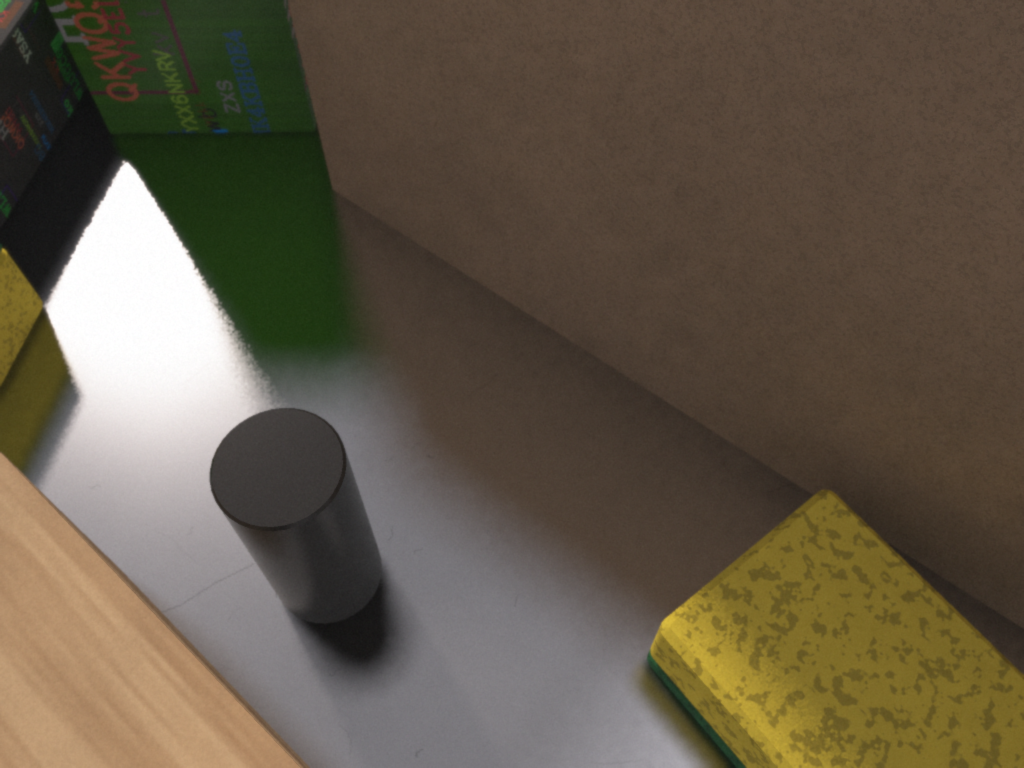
<question>Next, the distance between the cylinder at (298, 512) and point (964, 474). [cm] Roughly is fine.</question>
<answer>Roughly 15 centimeters.</answer>
<question>Next, the distance between point (339, 169) and point (668, 641). [cm] Roughly is fine.</question>
<answer>Roughly 18 centimeters.</answer>
<question>Next, the distance between point (41, 519) and point (963, 604). [cm] Roughly is fine.</question>
<answer>Roughly 22 centimeters.</answer>
<question>Next, the distance between point (849, 651) and point (234, 545). [cm] Roughly is fine.</question>
<answer>Roughly 16 centimeters.</answer>
<question>Is point (849, 651) more in the foreground than point (339, 169)?</question>
<answer>Yes.</answer>
<question>Is distance camera to the cylinder at (298, 512) smaller than 10 centimeters?</question>
<answer>No.</answer>
